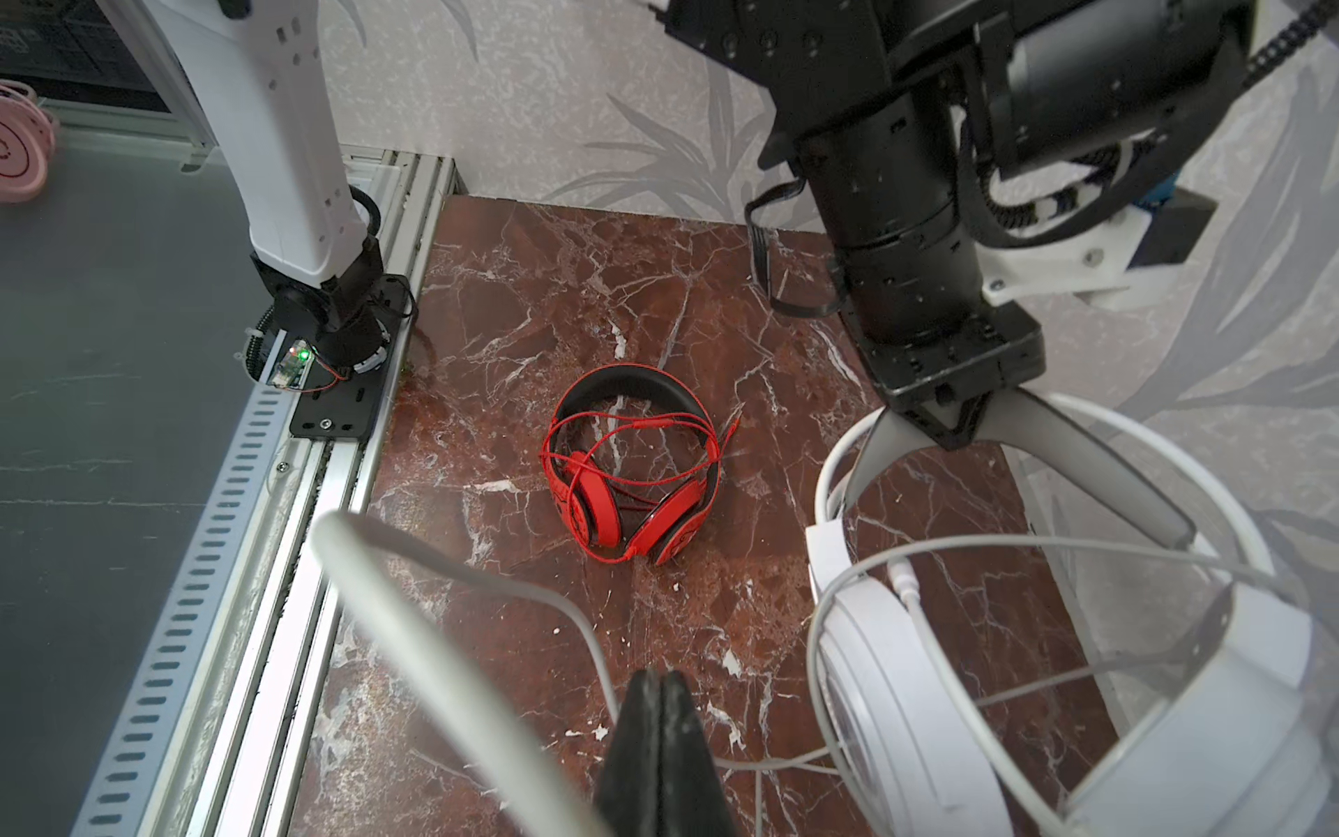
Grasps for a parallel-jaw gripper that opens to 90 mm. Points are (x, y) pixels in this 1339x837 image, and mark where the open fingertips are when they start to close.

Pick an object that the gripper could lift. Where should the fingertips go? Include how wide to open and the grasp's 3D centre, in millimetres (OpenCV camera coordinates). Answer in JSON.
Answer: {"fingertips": [[546, 517], [612, 468]], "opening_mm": 69, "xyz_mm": [-62, 57, 409]}

